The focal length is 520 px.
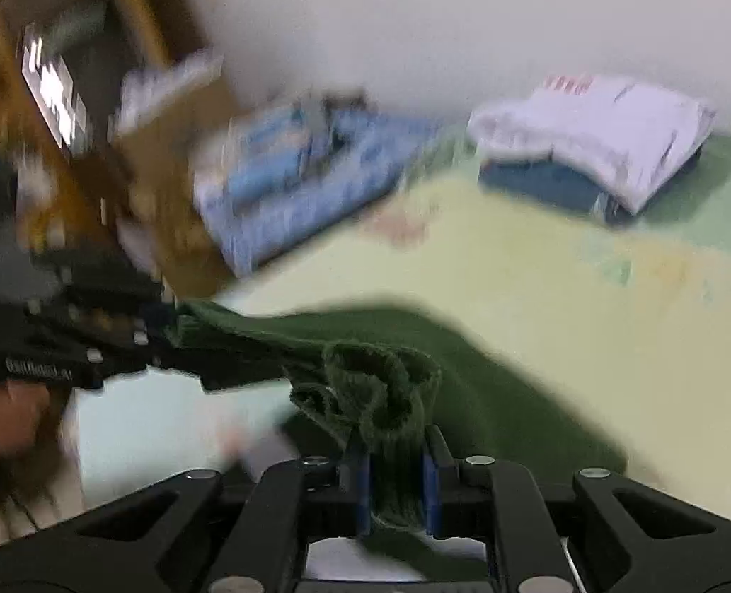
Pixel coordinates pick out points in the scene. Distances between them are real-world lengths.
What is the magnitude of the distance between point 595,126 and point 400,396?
460 millimetres

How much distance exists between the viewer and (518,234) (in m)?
0.525

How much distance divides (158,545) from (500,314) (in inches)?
15.79

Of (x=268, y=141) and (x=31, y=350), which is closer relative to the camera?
(x=31, y=350)

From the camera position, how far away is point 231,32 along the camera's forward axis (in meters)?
1.757

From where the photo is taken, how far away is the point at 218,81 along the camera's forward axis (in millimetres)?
1373

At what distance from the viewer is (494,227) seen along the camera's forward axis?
55.3 cm

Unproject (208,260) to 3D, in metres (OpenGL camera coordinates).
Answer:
(-0.461, 0.106, -1.495)

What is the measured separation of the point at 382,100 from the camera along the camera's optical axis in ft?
3.931

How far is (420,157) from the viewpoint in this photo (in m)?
0.833

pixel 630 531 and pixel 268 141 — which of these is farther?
pixel 268 141

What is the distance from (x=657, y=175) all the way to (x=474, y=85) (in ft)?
1.797

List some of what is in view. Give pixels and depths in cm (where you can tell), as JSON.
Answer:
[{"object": "wooden cabinet", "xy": [65, 83], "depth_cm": 283.9}, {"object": "garment", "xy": [468, 373]}]

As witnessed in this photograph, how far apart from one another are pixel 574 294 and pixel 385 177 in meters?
0.460

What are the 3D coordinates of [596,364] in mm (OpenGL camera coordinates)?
(168, -49, -356)

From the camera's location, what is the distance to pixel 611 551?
0.210 feet

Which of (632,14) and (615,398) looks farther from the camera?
(632,14)

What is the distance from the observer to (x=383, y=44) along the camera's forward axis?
1.051m
